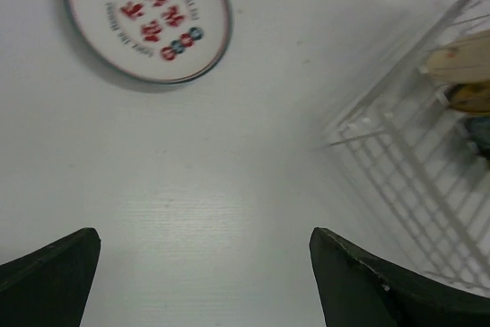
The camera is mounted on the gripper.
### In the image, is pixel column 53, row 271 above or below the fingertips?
Below.

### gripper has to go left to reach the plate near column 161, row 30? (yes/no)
Yes.

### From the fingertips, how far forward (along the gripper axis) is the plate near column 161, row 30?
Roughly 0.285 metres.

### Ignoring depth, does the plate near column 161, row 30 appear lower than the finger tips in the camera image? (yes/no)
No.

